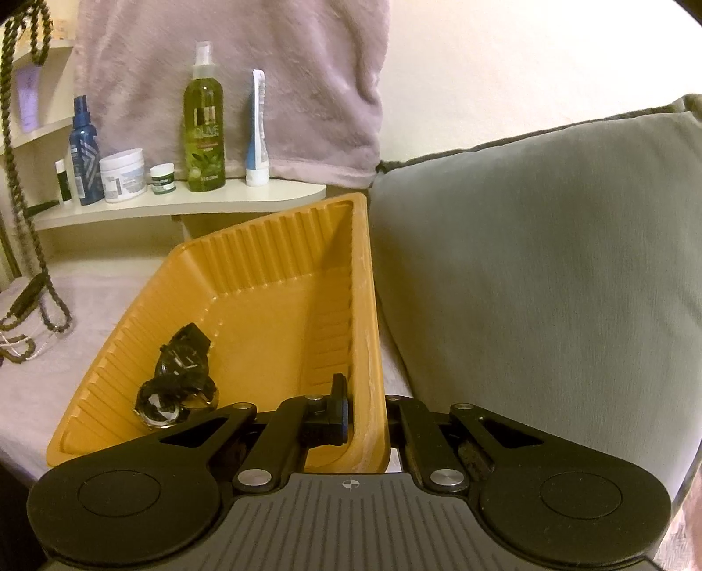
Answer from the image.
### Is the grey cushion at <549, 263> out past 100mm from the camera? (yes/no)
yes

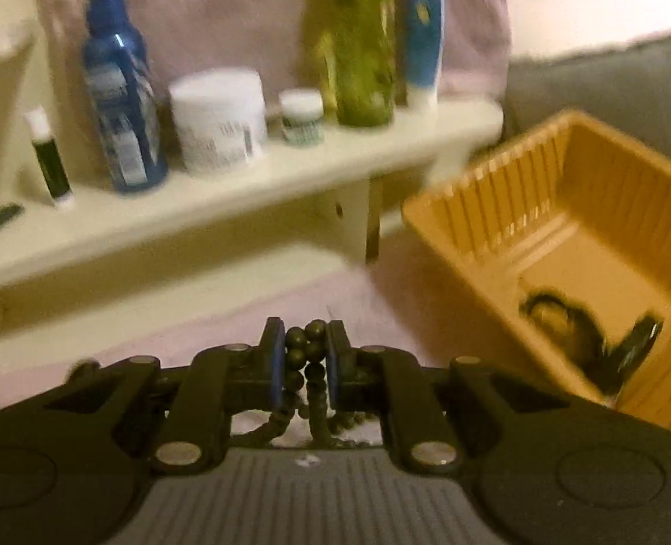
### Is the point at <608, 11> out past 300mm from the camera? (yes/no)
yes

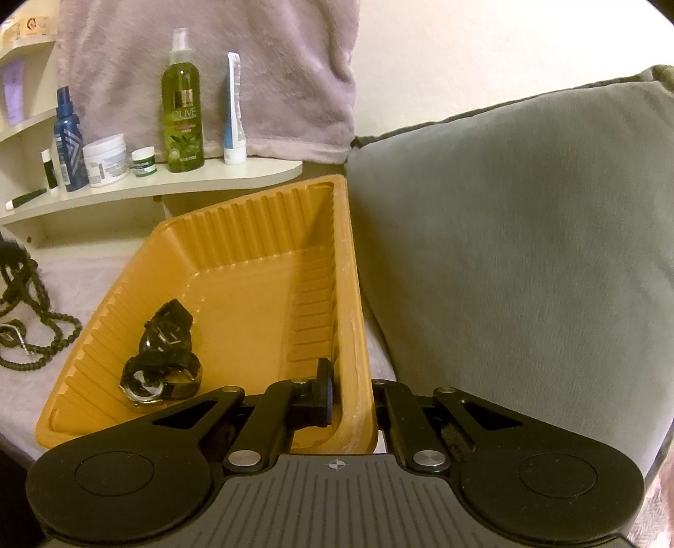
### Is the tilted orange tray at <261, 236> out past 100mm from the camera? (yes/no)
yes

